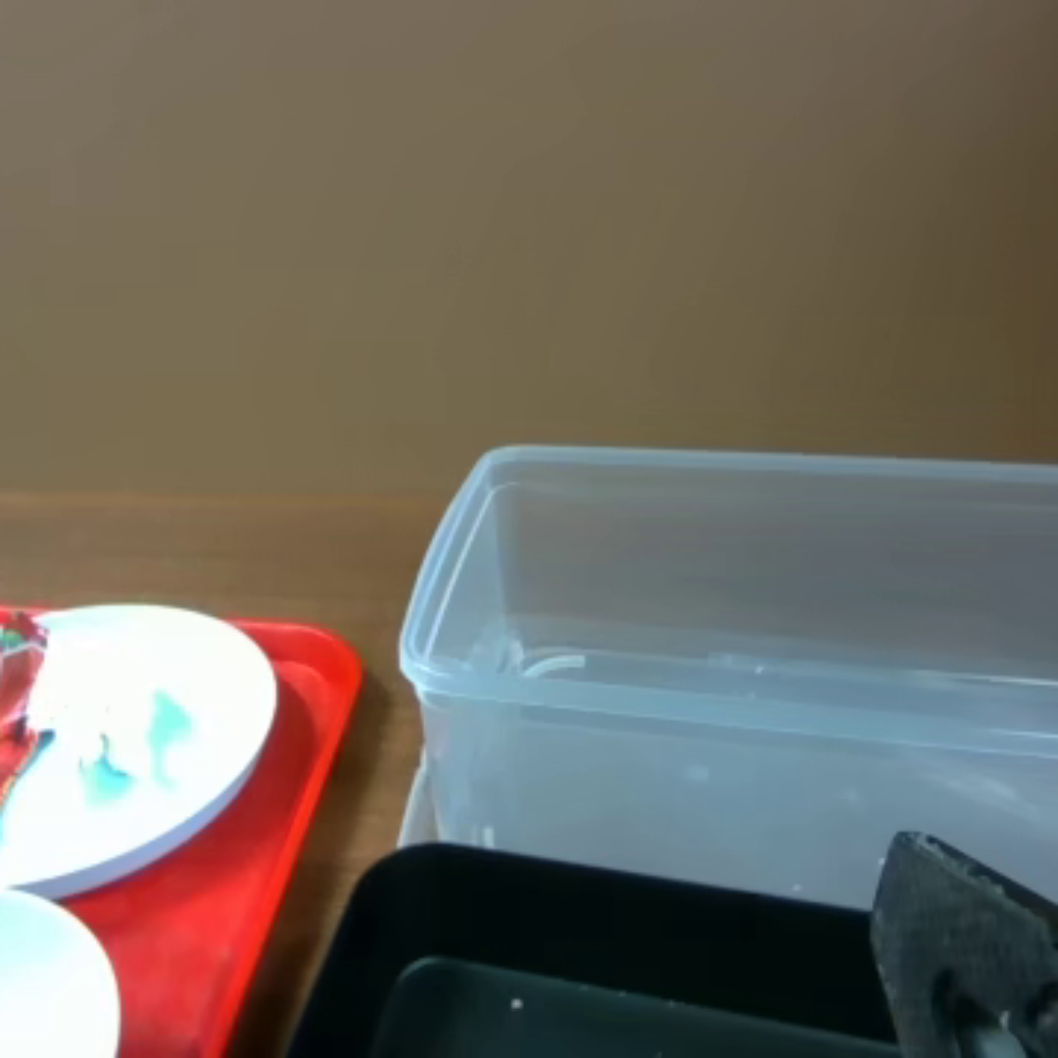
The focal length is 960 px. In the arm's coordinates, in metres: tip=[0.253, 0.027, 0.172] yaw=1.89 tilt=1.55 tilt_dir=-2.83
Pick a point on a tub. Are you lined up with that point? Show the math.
Tub: at (868, 648)
Going straight down, the gripper lands: below the image
Error right in the image ≈ 0.194 m
Error up in the image ≈ 0.292 m
Image right, in the arm's axes = (cos(yaw), sin(yaw)) = (cos(1.89), sin(1.89)) = (-0.314, 0.949)
Image up, in the arm's axes = (-sin(yaw), cos(yaw)) = (-0.949, -0.314)
Move = error right * image right + error up * image up = 0.194 * (-0.314, 0.949) + 0.292 * (-0.949, -0.314) = (-0.338, 0.092) m
Target = tip + move = (0.253, 0.027) + (-0.338, 0.092) = (-0.085, 0.119) m
Distance to move = sqrt((-0.338)^2 + 0.092^2) = 0.350 m
Lined up (within 0.02 m)? 0.350 >= 0.02, so no
